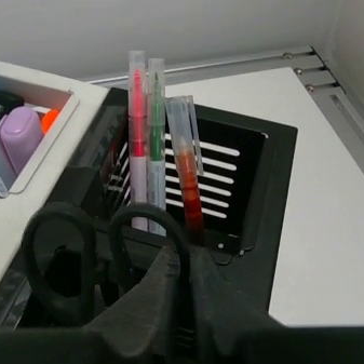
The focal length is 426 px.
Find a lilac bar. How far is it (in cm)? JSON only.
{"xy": [20, 136], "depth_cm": 20.0}
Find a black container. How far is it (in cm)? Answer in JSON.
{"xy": [260, 179], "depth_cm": 20.5}
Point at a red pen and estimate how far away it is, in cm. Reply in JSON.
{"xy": [186, 169], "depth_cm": 22.9}
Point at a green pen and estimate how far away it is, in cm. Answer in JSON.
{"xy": [157, 125], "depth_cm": 22.6}
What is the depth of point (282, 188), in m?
0.203
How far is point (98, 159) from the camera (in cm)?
20.7
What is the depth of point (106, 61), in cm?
46.5
